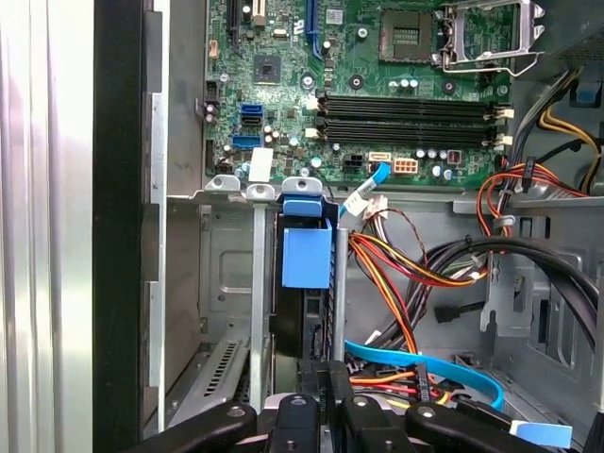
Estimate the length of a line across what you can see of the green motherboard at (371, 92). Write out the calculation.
True size ~ 24.0 cm
Opposite edges: (206, 90), (507, 94)
Apparent size = sqrt((507 - 206)**2 + (94 - 90)**2) = 301 px
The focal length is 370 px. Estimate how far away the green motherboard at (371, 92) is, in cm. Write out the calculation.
Distance = focal length * true size / apparent size = 370 * 24.0 / 301 = 29.5 cm
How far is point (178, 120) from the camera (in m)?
0.245
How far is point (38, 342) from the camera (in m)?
0.322
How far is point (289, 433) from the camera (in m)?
0.091
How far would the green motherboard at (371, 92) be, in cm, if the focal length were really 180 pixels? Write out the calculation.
Distance = focal length * true size / apparent size = 180 * 24.0 / 301 = 14.4 cm
